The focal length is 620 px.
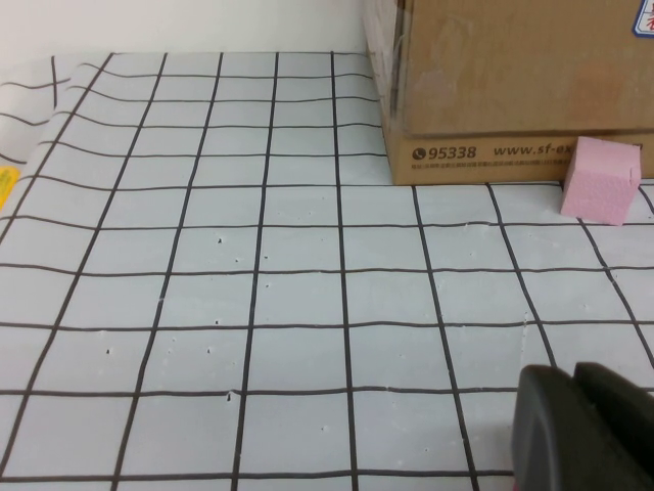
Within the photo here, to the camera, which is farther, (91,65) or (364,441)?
(91,65)

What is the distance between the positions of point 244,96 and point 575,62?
25.3cm

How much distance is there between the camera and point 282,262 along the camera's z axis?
345 millimetres

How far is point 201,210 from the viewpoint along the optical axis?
38.1 centimetres

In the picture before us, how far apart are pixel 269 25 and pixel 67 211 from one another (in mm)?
256

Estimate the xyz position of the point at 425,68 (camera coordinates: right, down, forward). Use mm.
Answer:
(55, -102, 339)

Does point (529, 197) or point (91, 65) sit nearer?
point (529, 197)

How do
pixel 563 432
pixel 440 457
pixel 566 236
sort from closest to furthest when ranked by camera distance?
pixel 563 432 → pixel 440 457 → pixel 566 236

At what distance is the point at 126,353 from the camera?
297mm

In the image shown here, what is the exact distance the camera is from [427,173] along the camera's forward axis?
0.39 metres

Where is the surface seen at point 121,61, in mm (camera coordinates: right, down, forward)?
(-176, -167, 541)

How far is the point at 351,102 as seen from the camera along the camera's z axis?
0.48 meters

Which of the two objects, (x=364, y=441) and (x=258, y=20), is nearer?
(x=364, y=441)

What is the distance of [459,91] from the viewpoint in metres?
0.35

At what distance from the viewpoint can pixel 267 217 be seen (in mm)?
375

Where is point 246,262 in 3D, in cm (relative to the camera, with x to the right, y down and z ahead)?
(-4.3, 0.5, 34.5)

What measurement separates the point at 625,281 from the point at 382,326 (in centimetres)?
13.4

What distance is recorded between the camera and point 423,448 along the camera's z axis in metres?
0.26

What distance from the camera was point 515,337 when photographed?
0.989ft

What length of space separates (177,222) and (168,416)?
138 millimetres

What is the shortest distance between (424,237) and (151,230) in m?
0.16

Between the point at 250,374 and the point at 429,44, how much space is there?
19.5 cm

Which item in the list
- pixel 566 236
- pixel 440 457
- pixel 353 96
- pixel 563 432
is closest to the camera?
pixel 563 432
